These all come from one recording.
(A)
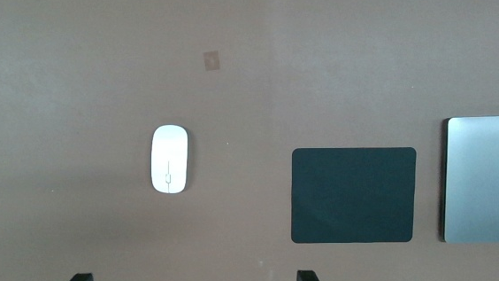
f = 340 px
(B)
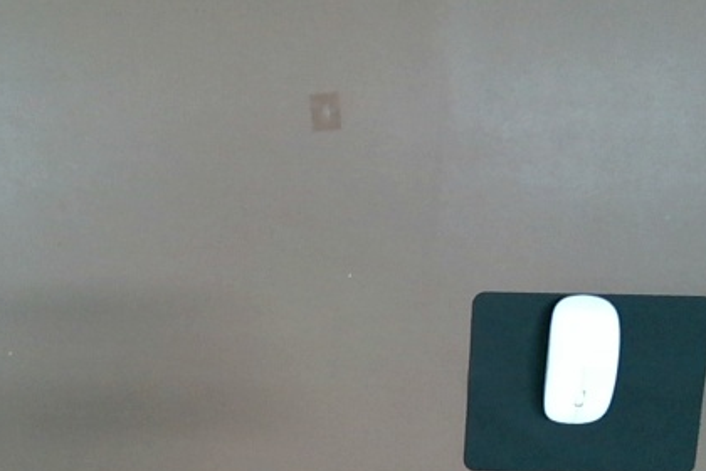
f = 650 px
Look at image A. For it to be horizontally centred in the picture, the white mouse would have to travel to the right.
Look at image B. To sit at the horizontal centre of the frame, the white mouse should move left.
